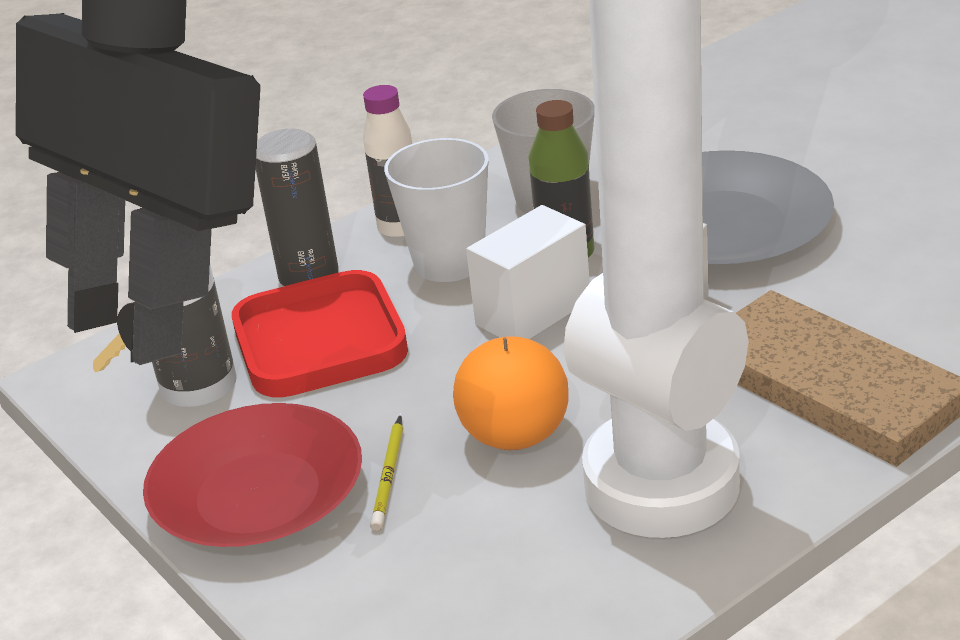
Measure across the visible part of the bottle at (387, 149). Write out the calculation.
True size ≈ 13.8 cm
Endpoints: (387, 85), (387, 235)
Size in the image = 235 - 85 = 150 px
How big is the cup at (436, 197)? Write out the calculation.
True size ≈ 12.2 cm
Endpoints: (436, 139), (436, 281)
Size in the image = 281 - 139 = 142 px
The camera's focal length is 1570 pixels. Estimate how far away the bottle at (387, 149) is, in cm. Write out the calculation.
Depth = focal length · true size / size in the image = 1570 · 13.8 / 150 = 144.4 cm
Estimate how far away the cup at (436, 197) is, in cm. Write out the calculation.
Depth = focal length · true size / size in the image = 1570 · 12.2 / 142 = 134.9 cm
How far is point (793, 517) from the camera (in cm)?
105.3
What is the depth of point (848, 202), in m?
1.38
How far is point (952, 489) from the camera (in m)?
2.36
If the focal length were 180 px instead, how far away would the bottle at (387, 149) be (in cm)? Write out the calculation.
Depth = focal length · true size / size in the image = 180 · 13.8 / 150 = 16.6 cm
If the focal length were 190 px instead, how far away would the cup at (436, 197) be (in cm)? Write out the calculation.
Depth = focal length · true size / size in the image = 190 · 12.2 / 142 = 16.3 cm
